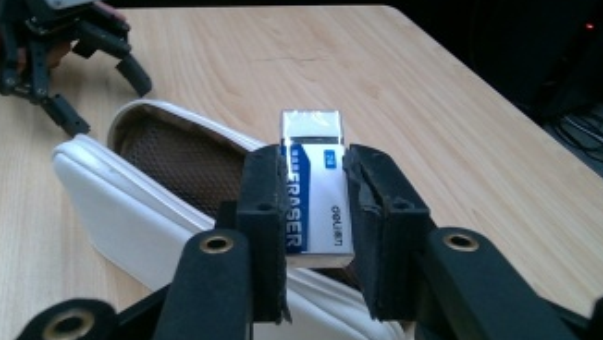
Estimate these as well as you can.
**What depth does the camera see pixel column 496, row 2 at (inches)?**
58.1in.

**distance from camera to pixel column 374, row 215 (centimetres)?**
7.9cm.

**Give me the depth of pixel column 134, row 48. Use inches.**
18.0in.

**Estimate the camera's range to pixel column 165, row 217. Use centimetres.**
18.7cm.

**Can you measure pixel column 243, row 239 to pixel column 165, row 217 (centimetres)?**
12.9cm.

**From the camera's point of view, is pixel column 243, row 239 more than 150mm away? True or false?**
False.

